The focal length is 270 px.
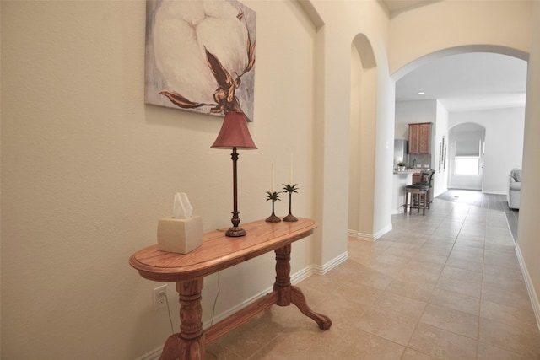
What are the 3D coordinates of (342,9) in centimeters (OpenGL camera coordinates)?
(77, 179, -289)

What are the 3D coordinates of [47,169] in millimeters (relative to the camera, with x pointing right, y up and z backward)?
(-913, 45, -1129)

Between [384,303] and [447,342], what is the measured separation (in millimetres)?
516

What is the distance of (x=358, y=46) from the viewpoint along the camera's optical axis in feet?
11.6

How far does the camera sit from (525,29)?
321 cm

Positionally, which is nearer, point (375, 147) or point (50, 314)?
point (50, 314)

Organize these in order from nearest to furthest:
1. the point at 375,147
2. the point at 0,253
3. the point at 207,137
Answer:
1. the point at 0,253
2. the point at 207,137
3. the point at 375,147

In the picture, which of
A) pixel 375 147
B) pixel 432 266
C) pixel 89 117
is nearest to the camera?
pixel 89 117

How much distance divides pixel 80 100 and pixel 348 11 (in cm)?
286

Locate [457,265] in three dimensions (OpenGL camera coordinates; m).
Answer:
(2.04, -0.94, -2.99)

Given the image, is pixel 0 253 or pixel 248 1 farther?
pixel 248 1

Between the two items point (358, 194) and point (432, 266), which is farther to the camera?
point (358, 194)

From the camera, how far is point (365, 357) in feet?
5.25

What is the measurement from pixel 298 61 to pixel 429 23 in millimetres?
2535

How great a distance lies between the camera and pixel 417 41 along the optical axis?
151 inches

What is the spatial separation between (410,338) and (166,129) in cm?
198

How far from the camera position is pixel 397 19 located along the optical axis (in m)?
3.97

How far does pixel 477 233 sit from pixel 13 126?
5479mm

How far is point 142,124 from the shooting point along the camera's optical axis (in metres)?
1.42

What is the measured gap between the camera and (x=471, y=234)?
4281 mm

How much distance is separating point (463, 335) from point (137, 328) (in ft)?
6.56

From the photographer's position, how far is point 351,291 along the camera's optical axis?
2414 millimetres

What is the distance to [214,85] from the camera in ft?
5.65
